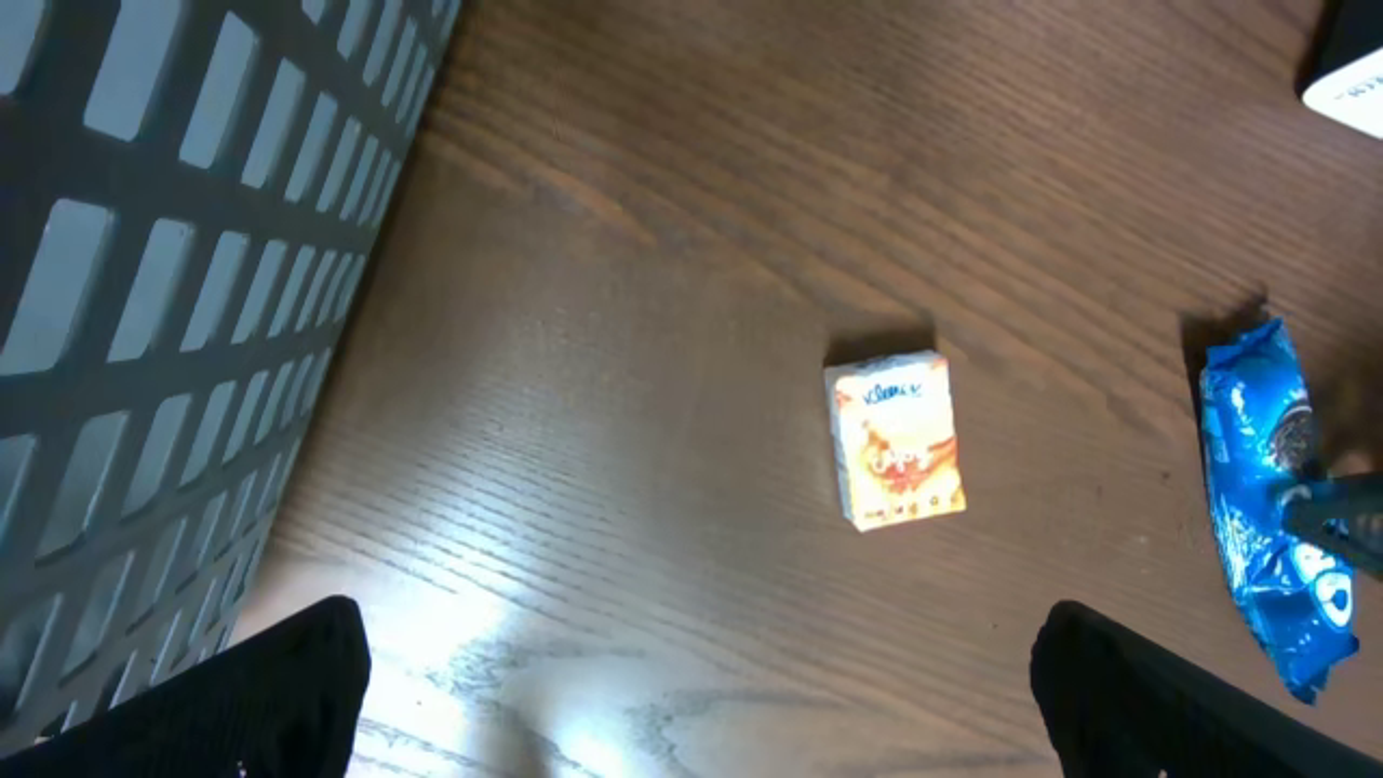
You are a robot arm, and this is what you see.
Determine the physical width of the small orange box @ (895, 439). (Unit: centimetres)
5.4
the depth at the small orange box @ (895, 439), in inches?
12.4
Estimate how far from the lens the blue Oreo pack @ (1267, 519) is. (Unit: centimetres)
35.3
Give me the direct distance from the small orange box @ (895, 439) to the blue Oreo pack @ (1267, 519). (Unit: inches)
8.3
